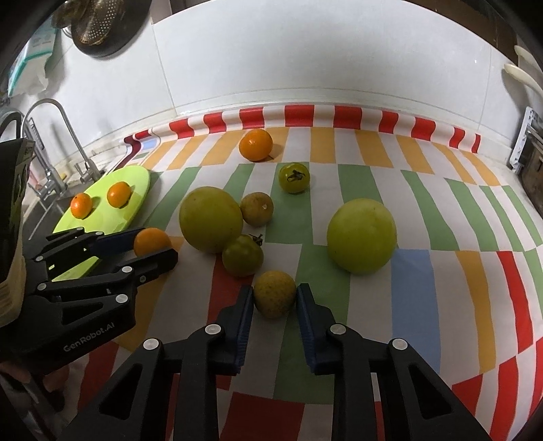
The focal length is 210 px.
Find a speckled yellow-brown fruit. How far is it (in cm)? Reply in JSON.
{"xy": [274, 287], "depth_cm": 11.2}
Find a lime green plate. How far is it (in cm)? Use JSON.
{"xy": [108, 219], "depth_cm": 20.6}
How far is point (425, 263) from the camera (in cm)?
13.2
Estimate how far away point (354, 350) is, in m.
0.06
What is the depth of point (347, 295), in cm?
12.8
